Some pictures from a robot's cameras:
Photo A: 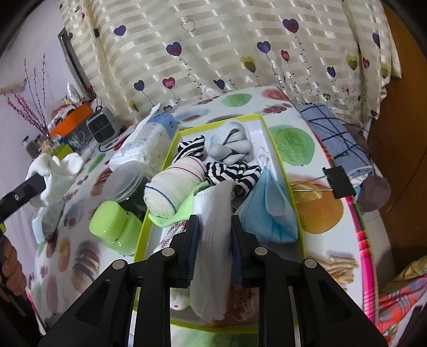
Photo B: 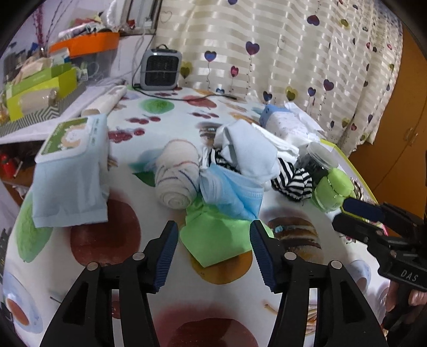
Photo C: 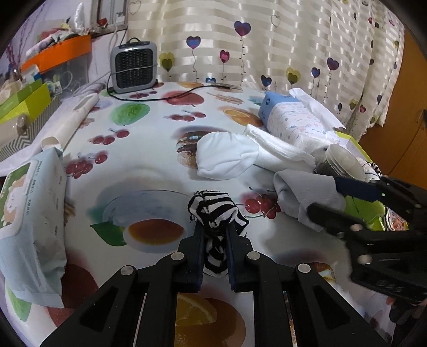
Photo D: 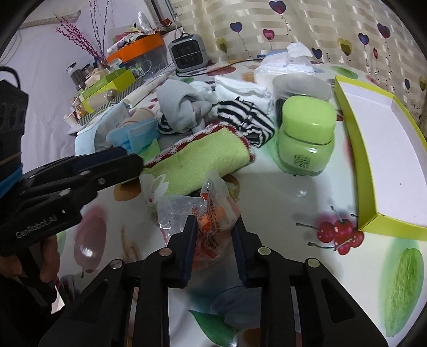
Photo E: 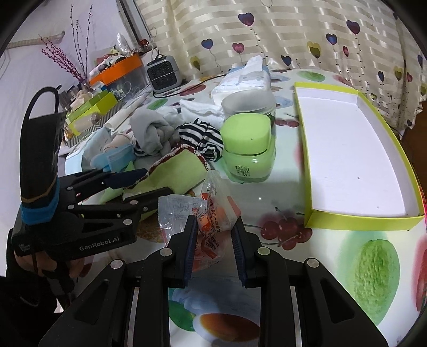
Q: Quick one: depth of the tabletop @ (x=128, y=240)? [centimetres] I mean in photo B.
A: approx. 13.7 cm
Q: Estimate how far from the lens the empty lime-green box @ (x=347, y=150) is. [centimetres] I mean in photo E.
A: approx. 16.2 cm
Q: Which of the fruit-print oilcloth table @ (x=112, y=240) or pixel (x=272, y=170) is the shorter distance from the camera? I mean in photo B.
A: the fruit-print oilcloth table @ (x=112, y=240)
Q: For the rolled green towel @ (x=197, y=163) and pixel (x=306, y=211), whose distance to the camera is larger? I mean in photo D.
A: the rolled green towel @ (x=197, y=163)
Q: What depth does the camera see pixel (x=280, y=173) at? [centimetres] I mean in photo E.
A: approx. 17.5 cm
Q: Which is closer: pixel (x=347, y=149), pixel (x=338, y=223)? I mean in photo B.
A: pixel (x=338, y=223)
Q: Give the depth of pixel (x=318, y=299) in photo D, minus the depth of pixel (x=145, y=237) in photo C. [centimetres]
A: -9.2 cm
